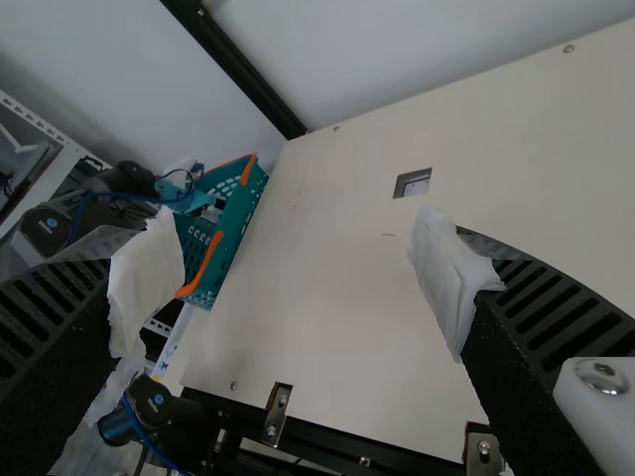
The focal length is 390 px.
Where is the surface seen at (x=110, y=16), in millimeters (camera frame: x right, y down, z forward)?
(-458, -489, 850)

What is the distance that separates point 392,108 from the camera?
30.22 inches

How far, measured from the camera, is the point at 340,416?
483mm

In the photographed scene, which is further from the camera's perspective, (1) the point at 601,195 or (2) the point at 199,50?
(2) the point at 199,50

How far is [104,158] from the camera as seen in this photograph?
1.411m

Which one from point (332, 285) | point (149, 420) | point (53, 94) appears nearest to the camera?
point (149, 420)

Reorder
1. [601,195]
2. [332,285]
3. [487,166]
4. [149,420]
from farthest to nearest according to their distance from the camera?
[332,285] > [487,166] > [149,420] > [601,195]

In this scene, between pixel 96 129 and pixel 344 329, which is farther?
pixel 96 129

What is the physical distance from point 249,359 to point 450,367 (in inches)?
13.13

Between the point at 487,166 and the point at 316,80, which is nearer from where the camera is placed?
the point at 487,166

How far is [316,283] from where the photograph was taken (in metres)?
0.635

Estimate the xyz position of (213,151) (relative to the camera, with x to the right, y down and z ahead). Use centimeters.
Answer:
(-31.2, -25.8, 116.3)

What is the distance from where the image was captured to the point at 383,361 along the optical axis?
48.7cm

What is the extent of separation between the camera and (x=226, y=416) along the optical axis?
60.7cm

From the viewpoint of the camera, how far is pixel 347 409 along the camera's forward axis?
483 millimetres

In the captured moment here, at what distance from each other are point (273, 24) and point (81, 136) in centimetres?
92.5

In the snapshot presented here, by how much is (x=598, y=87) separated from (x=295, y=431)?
0.607m

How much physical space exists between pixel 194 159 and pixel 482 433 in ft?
3.621

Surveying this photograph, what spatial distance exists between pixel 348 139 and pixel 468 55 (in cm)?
26.5

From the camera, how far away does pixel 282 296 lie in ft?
2.199

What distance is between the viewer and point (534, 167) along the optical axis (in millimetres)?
506

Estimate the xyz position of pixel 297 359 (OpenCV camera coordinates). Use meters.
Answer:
(-0.031, 0.180, 0.574)

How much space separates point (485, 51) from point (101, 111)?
107.2cm
